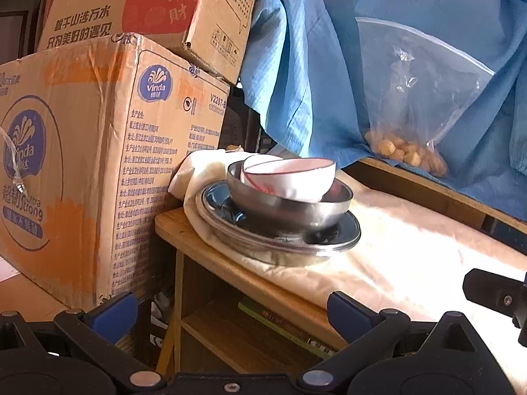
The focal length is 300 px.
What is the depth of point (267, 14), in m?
0.36
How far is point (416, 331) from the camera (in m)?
0.08
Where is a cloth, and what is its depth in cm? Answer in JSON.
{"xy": [411, 260], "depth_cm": 28.6}
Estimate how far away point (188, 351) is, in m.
0.39
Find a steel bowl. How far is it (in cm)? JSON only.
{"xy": [280, 213], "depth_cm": 24.4}
